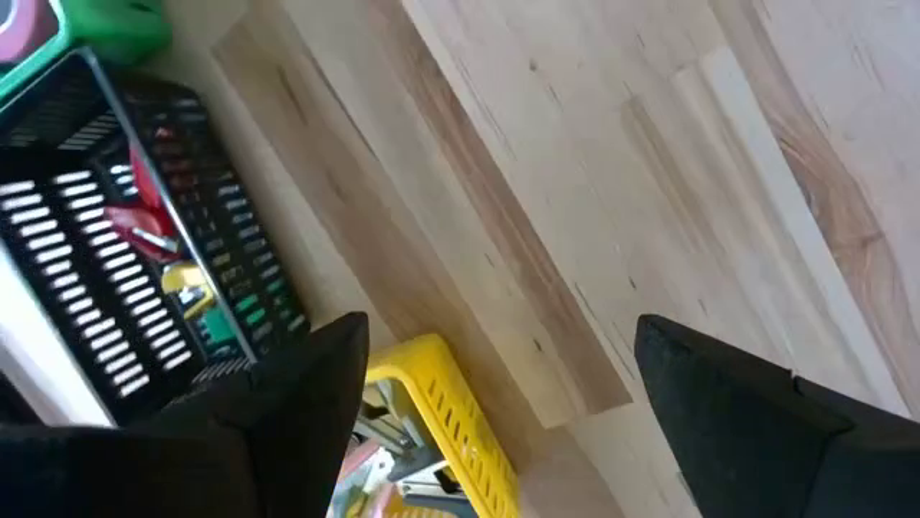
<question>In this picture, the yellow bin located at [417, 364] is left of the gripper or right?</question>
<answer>left</answer>
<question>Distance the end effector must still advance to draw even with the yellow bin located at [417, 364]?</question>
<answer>5.6cm</answer>
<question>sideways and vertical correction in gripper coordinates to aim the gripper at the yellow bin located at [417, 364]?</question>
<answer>left 2.8cm, down 4.1cm</answer>
